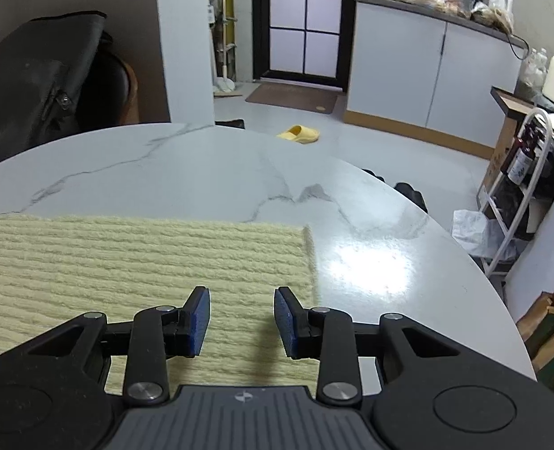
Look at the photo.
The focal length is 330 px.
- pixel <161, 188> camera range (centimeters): 25.2
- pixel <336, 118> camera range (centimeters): 196.3
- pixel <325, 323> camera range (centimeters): 9.3
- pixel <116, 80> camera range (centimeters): 56.4
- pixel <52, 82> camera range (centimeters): 48.7
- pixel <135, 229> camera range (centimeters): 21.6
